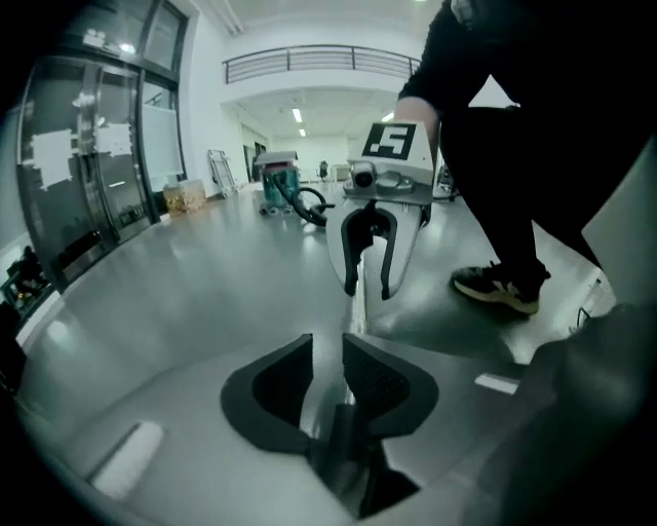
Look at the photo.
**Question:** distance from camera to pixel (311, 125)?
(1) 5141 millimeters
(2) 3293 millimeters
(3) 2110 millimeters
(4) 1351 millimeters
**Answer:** 1

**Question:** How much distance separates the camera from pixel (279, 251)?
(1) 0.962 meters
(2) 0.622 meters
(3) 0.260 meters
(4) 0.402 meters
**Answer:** 2

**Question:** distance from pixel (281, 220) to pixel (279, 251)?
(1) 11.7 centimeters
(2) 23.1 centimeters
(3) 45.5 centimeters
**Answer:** 3

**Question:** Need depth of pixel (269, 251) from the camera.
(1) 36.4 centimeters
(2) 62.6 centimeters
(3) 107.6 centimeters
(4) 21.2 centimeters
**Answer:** 2

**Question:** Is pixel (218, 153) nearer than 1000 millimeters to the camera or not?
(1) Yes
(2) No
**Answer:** 2

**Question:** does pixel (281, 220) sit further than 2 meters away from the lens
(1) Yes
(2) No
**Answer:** 2

